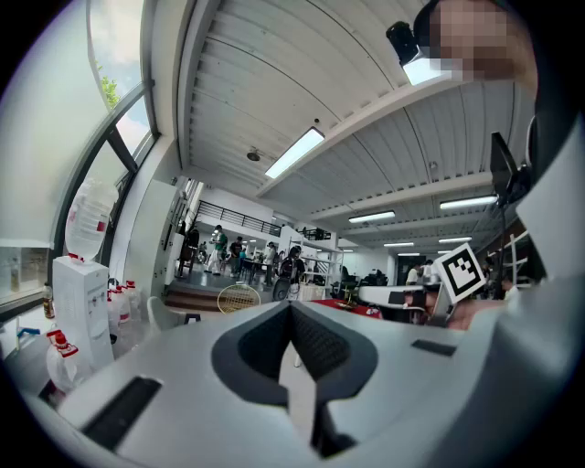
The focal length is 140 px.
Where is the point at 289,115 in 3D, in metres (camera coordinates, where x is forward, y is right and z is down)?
(1.419, -0.024, -1.496)

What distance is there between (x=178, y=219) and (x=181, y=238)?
44.4cm

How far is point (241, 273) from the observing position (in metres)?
5.158

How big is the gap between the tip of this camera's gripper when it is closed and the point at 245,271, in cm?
558.6

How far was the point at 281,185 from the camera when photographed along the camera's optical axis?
308.4 centimetres

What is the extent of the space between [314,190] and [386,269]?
472.3 cm

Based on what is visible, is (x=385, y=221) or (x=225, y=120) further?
(x=385, y=221)

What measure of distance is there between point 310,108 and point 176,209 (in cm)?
237.4

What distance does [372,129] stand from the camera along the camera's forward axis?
1.366 metres

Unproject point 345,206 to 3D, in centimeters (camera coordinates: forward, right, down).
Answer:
(350.2, 143.1, -76.2)

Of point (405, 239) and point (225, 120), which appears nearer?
point (225, 120)

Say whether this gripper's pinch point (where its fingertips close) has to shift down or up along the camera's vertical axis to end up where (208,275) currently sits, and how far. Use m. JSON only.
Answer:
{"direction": "down", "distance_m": 1.244}

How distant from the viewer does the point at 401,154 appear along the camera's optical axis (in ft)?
5.144

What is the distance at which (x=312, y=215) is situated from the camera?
4.428 meters

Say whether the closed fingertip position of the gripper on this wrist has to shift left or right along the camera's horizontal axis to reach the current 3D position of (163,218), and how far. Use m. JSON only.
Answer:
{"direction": "left", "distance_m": 1.670}

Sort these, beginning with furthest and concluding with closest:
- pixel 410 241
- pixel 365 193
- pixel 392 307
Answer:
pixel 410 241
pixel 365 193
pixel 392 307

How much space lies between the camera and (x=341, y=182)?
8.594ft

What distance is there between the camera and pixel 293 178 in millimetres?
2775

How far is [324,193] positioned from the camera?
3132 mm

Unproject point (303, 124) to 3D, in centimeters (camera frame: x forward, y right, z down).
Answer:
(152.9, 16.6, -144.3)

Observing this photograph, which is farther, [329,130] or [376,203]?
[376,203]

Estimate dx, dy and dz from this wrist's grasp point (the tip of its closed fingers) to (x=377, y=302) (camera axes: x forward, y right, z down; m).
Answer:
(0.077, 0.128, 0.054)

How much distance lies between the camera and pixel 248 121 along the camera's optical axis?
60.47 inches

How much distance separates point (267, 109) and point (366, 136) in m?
1.329

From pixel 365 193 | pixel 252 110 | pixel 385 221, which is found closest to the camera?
pixel 252 110

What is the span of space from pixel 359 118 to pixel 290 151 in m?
0.913

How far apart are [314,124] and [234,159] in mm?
1653
